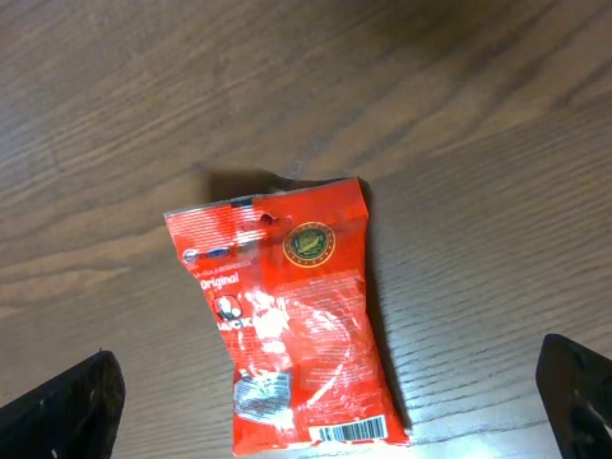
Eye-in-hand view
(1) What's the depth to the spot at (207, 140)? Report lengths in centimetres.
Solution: Approximately 26.9 cm.
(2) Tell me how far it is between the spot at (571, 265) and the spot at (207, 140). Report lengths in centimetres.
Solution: Approximately 22.7 cm.
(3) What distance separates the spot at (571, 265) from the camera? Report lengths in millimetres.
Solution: Approximately 219 mm.
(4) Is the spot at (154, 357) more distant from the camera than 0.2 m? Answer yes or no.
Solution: Yes.
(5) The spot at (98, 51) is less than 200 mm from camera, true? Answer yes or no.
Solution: No.
